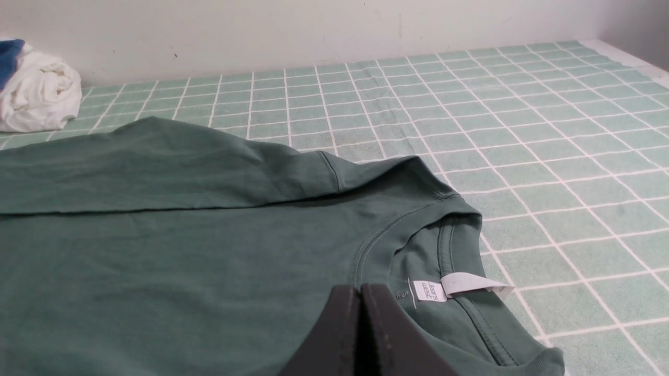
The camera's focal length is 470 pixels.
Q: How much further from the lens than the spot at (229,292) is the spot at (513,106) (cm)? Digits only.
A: 23.4
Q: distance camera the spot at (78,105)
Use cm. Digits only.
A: 64.4
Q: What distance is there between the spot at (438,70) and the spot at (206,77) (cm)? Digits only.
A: 35.2
